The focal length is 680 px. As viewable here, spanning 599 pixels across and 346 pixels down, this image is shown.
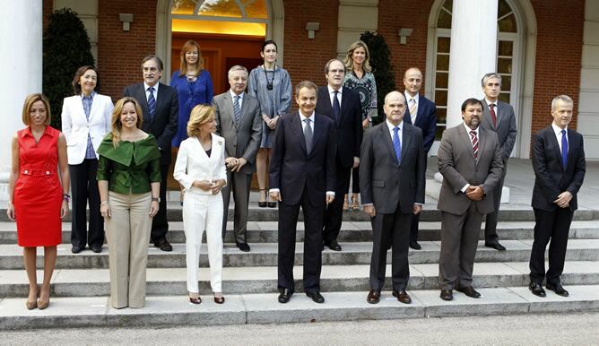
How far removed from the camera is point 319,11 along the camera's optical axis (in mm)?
14625

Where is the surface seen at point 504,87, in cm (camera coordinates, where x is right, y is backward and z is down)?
(482, -1609, -201)

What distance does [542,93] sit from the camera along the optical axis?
1595 centimetres

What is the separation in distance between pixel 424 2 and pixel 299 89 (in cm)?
998

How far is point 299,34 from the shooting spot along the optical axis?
48.1 feet

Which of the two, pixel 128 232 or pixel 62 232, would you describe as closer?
pixel 128 232

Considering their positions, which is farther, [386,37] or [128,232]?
[386,37]

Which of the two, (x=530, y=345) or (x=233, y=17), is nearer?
(x=530, y=345)

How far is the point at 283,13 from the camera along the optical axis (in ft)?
47.8

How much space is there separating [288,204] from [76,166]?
219 cm

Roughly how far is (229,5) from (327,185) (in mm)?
9572

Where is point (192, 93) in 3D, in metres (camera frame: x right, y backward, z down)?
(-1.19, -7.60, -0.88)

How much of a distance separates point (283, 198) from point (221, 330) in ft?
4.17

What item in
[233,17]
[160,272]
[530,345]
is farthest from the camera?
[233,17]

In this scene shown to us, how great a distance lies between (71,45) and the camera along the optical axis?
497 inches

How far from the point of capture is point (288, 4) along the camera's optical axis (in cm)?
1461

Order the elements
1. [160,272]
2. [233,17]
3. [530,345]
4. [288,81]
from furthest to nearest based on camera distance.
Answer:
[233,17] → [288,81] → [160,272] → [530,345]

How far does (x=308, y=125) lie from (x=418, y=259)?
2.15 meters

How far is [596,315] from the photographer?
6492 mm

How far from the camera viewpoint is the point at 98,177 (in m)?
5.75

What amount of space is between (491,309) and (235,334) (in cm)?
244

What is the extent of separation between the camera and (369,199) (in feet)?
20.4

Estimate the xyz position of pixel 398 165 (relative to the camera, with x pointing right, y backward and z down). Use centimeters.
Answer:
(89, -617, -7)
